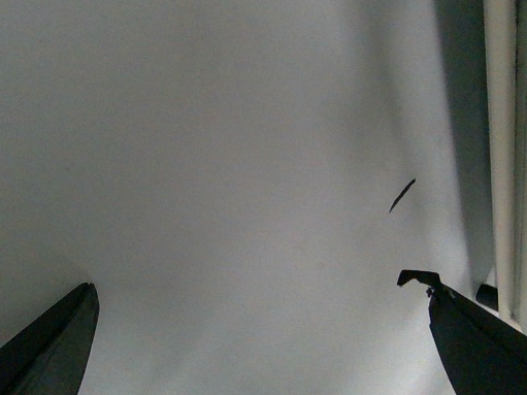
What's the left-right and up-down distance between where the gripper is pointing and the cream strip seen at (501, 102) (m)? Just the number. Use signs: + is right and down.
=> (+0.096, -0.025)
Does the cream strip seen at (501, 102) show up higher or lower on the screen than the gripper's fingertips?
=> higher
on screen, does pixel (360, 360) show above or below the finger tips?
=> below
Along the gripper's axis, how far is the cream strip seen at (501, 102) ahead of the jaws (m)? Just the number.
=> 0.071
